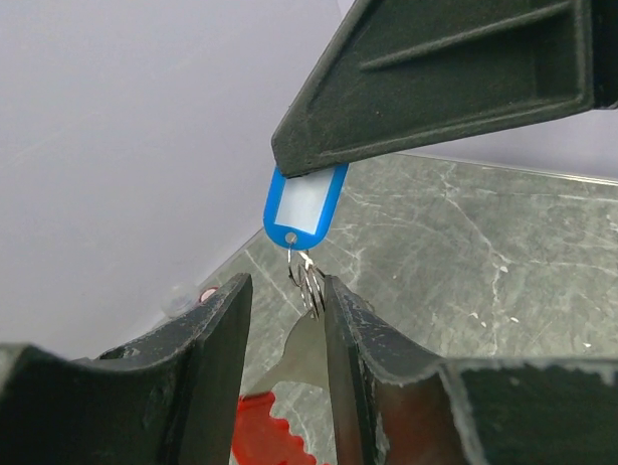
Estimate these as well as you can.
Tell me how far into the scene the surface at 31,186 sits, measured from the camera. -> 18.6 inches, roughly.
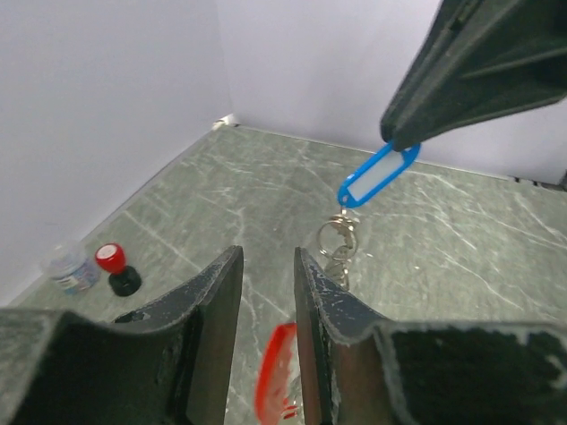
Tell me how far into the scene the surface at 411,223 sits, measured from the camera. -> 22.0 inches, roughly.
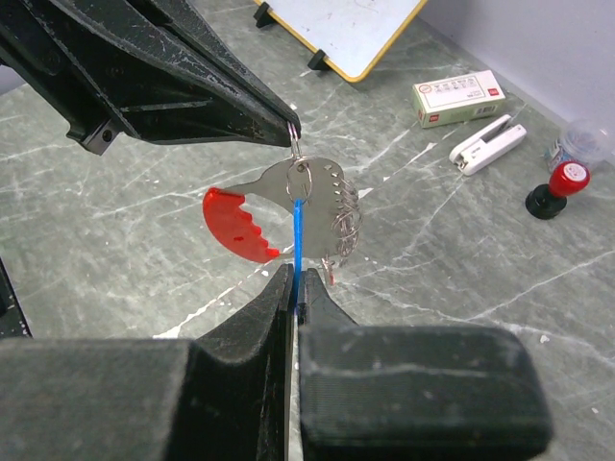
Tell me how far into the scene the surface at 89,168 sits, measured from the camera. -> 20.8 inches, roughly.
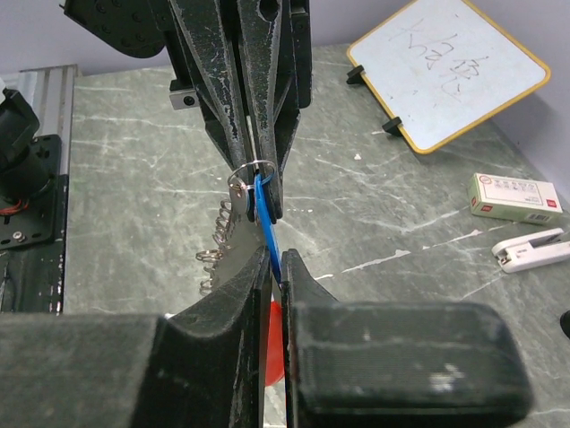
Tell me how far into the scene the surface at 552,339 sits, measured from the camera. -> 16.1 inches, roughly.
